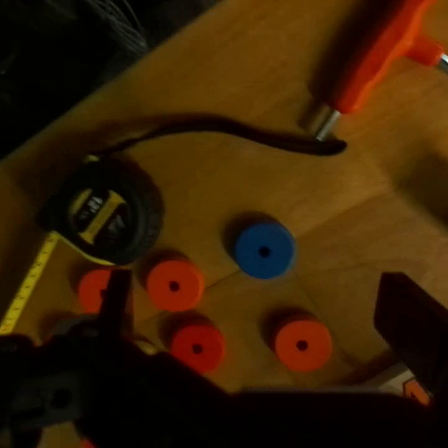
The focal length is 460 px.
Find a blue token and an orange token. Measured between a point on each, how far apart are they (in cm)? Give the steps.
Blue token: pixel (257, 258), depth ≈ 28.9 cm
Orange token: pixel (298, 358), depth ≈ 30.3 cm
Gap in the image plane ≈ 7.3 cm
Depth gap = 30.3 - 28.9 = 1.4 cm
Distance = √(gap in the image plane² + depth gap²) = √(7.3² + 1.4²) = 7.4 cm
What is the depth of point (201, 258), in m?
0.304
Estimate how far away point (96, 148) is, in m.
0.297
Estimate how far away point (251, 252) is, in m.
0.289
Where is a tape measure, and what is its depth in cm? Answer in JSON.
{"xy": [106, 211], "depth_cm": 27.0}
